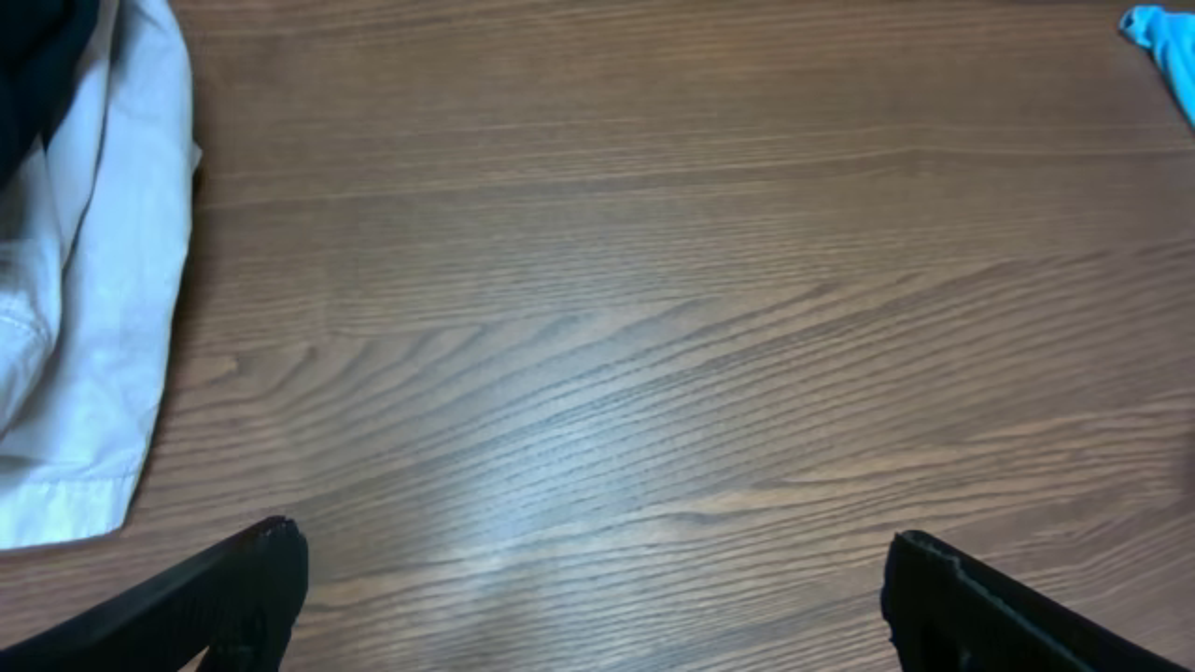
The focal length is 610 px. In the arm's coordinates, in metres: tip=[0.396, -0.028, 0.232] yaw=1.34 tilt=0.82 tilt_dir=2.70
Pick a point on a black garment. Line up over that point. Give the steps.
Black garment: at (30, 68)
Where the gripper would land: (493, 550)
Error right in the picture ≈ -0.199 m
Error up in the picture ≈ 0.178 m
Picture right, in the arm's axes = (cos(yaw), sin(yaw)) = (cos(1.34), sin(1.34)) = (0.229, 0.973)
Picture up, in the arm's axes = (-sin(yaw), cos(yaw)) = (-0.973, 0.229)
Move = error right × picture right + error up × picture up = -0.199 × (0.229, 0.973) + 0.178 × (-0.973, 0.229) = (-0.219, -0.153) m
Target = tip + move = (0.396, -0.028) + (-0.219, -0.153) = (0.177, -0.181) m
Distance to move = √((-0.219)² + (-0.153)²) = 0.267 m
Already lined up (within 0.02 m)? 0.267 ≥ 0.02, so no
